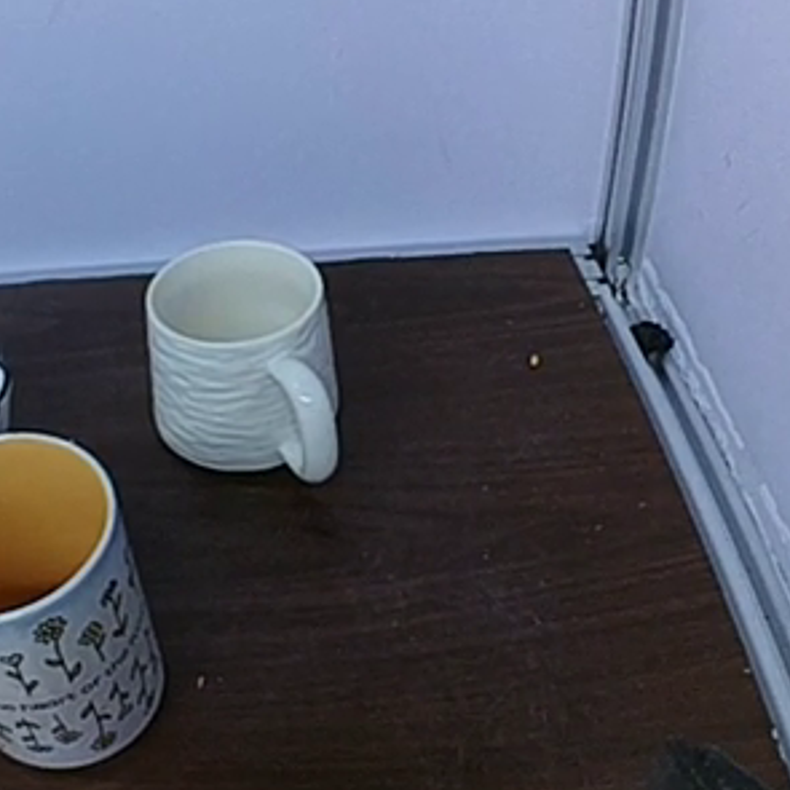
Operator: 50 millimetres wide hole, the ribbed white mug at column 242, row 349 pass or not
Robot: no
